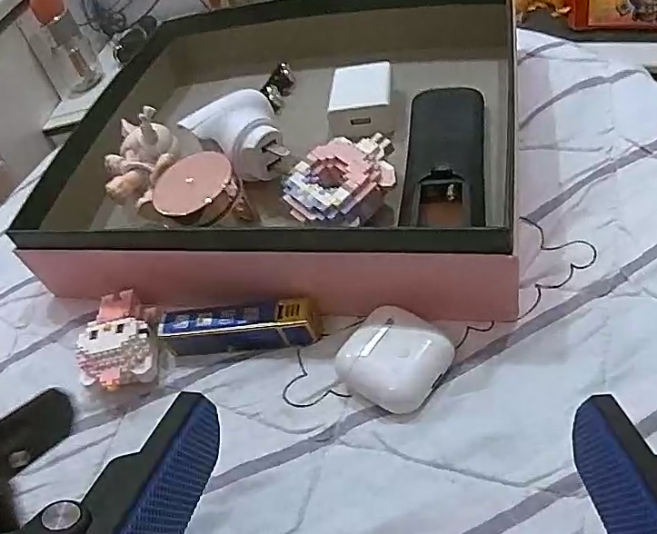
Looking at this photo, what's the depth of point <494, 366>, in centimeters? 23.0
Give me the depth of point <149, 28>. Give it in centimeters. 123.3
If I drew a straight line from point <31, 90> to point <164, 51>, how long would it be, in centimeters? 88.1
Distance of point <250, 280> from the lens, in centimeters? 26.3
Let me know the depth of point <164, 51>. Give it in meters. 0.430
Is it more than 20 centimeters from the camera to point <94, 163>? yep
